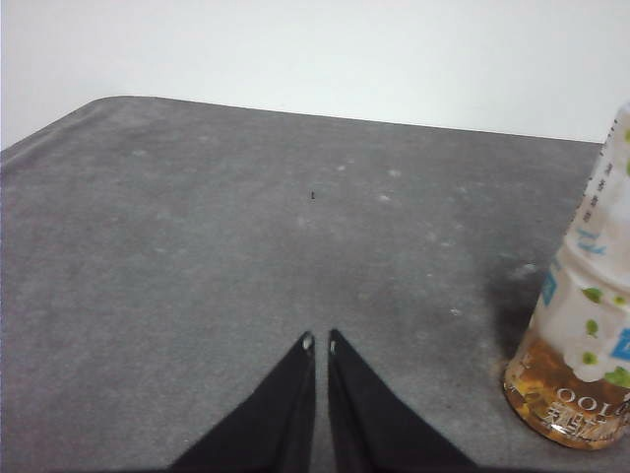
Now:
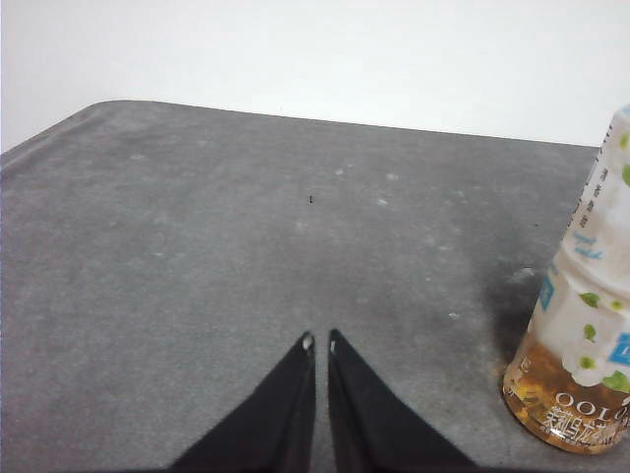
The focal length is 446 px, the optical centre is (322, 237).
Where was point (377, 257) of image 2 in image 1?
[378, 253]
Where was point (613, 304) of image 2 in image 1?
[616, 299]
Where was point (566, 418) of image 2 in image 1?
[567, 413]
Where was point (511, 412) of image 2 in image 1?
[512, 408]
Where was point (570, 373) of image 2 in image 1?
[571, 369]
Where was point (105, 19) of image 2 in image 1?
[106, 14]
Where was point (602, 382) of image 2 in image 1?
[604, 378]
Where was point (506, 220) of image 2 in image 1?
[508, 216]
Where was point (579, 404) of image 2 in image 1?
[580, 400]
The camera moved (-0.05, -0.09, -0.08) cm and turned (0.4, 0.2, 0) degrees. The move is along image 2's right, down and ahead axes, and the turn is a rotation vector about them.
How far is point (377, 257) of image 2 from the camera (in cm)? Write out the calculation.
Match in image 1: (378, 253)
Lens distortion: small
Without the rotation = (378, 253) rotated by (-0.4, -0.2, 0) degrees = (376, 256)
Disparity in x = 376 − 377 = -1 px, too small to triangulate
Depth ≈ 38.8 cm
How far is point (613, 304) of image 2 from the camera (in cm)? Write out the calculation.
Match in image 1: (616, 299)
Lens distortion: small
Without the rotation = (616, 299) rotated by (-0.4, -0.2, 0) degrees = (614, 302)
Disparity in y = 302 − 304 = -2 px, too small to triangulate
Depth ≈ 19.9 cm
